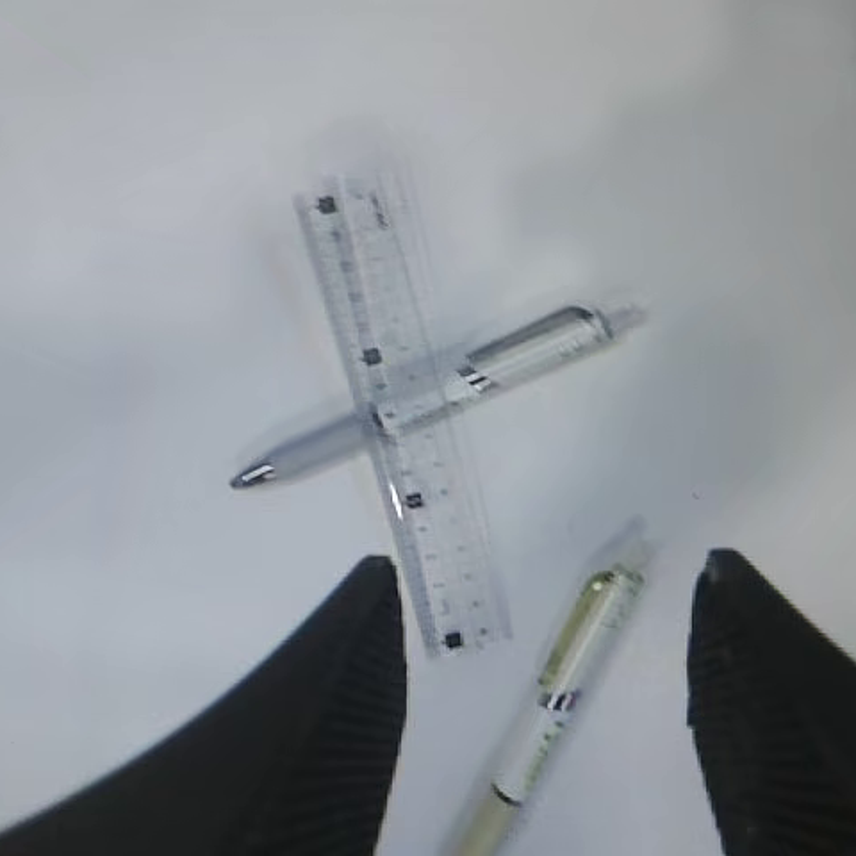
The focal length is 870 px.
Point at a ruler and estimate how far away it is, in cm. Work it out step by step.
Pixel: (362, 245)
Endpoints: (344, 178), (481, 649)
Span in the image = √((481 - 344)² + (649 - 178)²) = 491 px
Actual span ≈ 16.9 cm
Depth = focal length · actual span / span in the image = 870 · 16.9 / 491 = 29.9 cm
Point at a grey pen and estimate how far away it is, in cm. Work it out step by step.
Pixel: (569, 334)
Endpoints: (230, 482), (632, 306)
Span in the image = √((632 - 230)² + (482 - 306)²) = 439 px
Actual span ≈ 14.9 cm
Depth = focal length · actual span / span in the image = 870 · 14.9 / 439 = 29.5 cm
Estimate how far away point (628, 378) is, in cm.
30.4
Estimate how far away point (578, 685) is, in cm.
29.5
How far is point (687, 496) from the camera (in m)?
0.303
